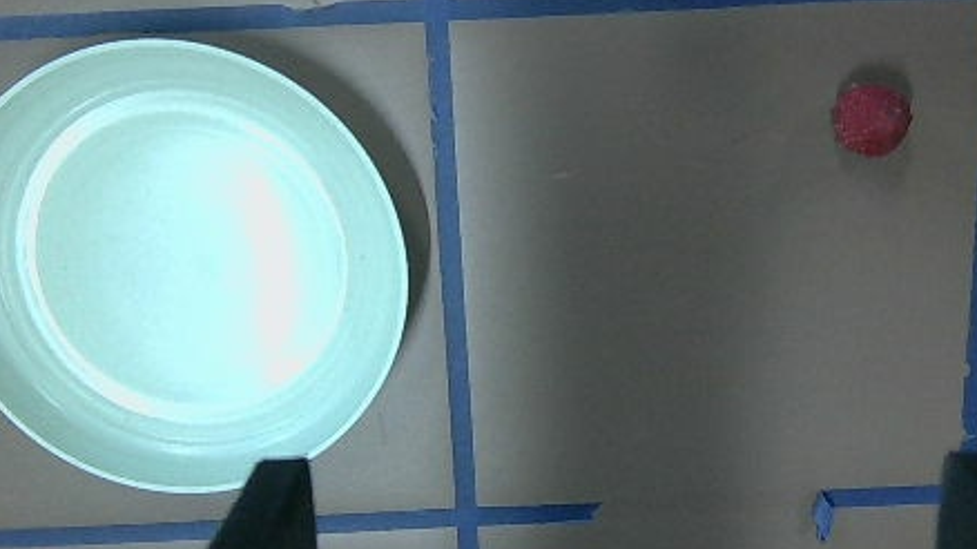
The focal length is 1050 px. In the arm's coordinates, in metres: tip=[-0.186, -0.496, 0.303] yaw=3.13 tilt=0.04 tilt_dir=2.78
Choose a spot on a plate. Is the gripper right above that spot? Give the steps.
Plate: pixel (170, 253)
Spot straight below the gripper: (566, 168)
Offset right in the picture ≈ -0.175 m
Offset up in the picture ≈ -0.033 m
Picture right, in the arm's axes = (cos(yaw), sin(yaw)) = (cos(3.13), sin(3.13)) = (-1.000, 0.012)
Picture up, in the arm's axes = (-sin(yaw), cos(yaw)) = (-0.012, -1.000)
Move = offset right · picture right + offset up · picture up = -0.175 · (-1.000, 0.012) + (-0.033) · (-0.012, -1.000) = (0.175, 0.031) m
Goal = tip + move = (-0.186, -0.496) + (0.175, 0.031) = (-0.011, -0.465) m
Length of the move = √(0.175² + 0.031²) = 0.178 m
Lined up (within 0.02 m)? 0.178 ≥ 0.02, so no
